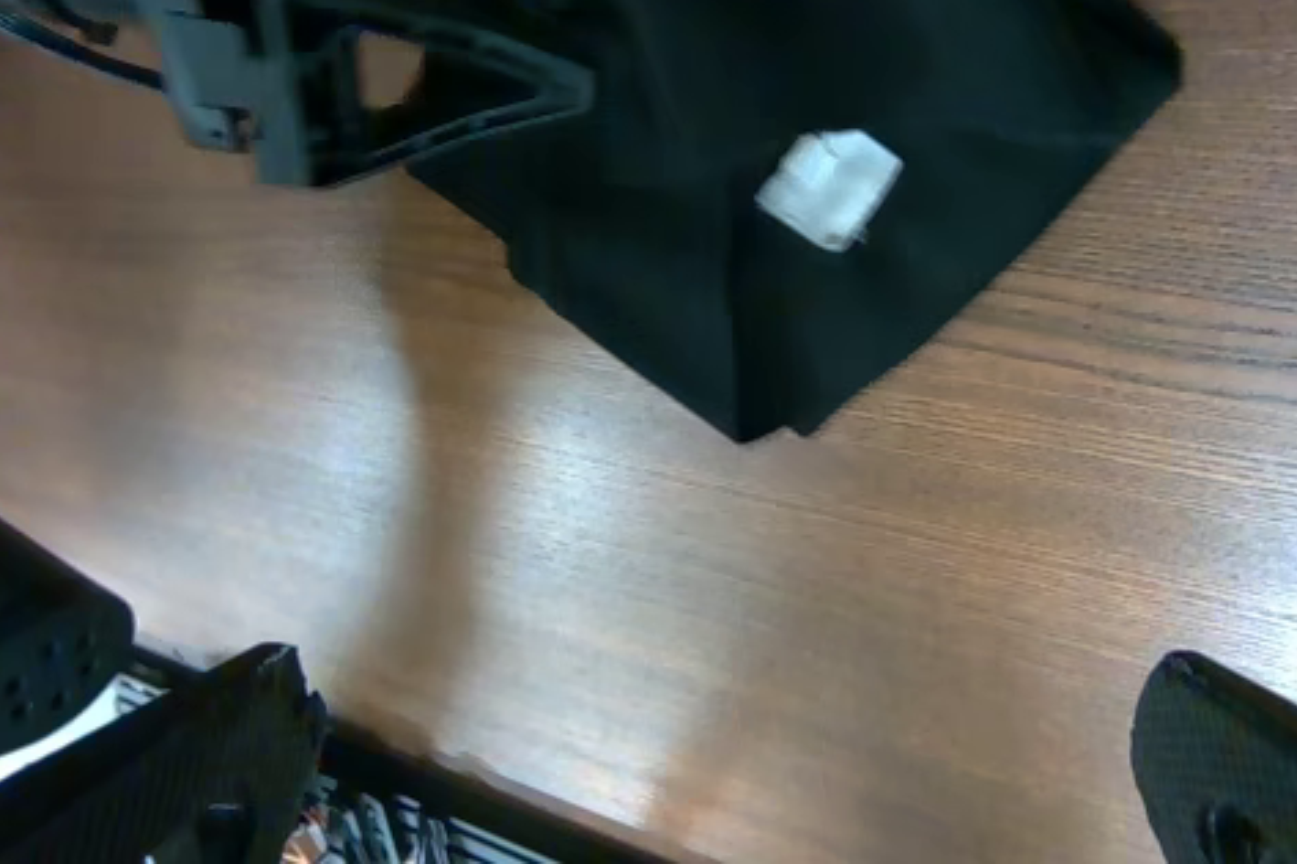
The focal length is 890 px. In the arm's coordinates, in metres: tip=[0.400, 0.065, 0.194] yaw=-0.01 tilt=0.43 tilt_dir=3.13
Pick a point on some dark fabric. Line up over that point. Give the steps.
Dark fabric: at (782, 9)
Going straight down, the gripper lands at: (1011, 227)
Error right in the image ~ -0.074 m
Error up in the image ~ 0.058 m
Image right, in the arm's axes = (cos(yaw), sin(yaw)) = (cos(-0.01), sin(-0.01)) = (1.000, -0.010)
Image up, in the arm's axes = (-sin(yaw), cos(yaw)) = (0.010, 1.000)
Move = error right * image right + error up * image up = -0.074 * (1.000, -0.010) + 0.058 * (0.010, 1.000) = (-0.073, 0.059) m
Goal = tip + move = (0.400, 0.065) + (-0.073, 0.059) = (0.327, 0.124) m
Distance to move = sqrt((-0.073)**2 + 0.059**2) = 0.094 m
Already lined up (within 0.02 m)? 0.094 >= 0.02, so no
